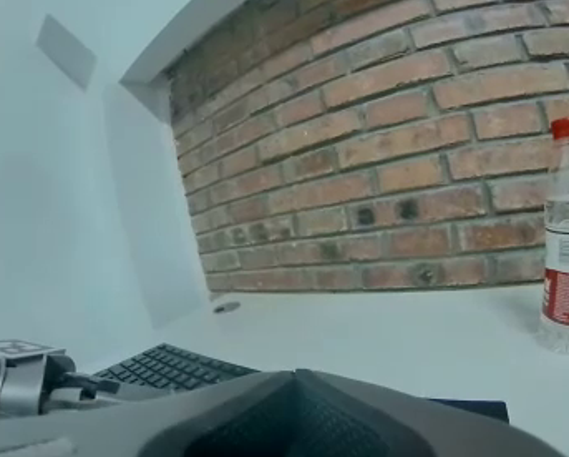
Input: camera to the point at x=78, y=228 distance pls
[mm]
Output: 624
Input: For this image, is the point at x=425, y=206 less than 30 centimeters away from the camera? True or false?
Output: false
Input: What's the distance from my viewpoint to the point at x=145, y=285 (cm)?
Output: 64
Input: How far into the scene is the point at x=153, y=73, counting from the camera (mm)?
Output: 681
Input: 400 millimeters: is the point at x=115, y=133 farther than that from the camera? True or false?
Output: true
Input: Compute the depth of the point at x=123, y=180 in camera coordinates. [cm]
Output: 64
